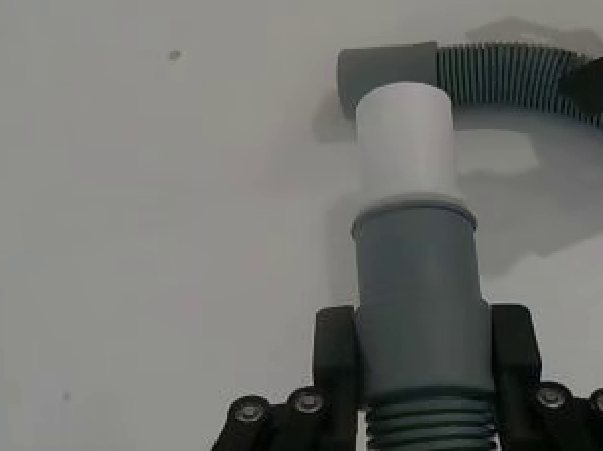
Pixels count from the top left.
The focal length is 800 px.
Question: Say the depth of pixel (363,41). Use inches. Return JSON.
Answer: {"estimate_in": 14.6}

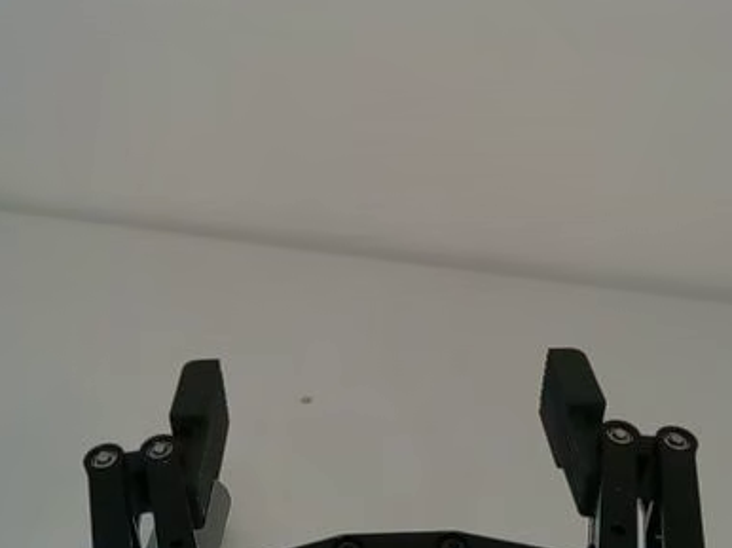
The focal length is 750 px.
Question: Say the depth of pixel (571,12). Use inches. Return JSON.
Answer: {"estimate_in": 15.7}

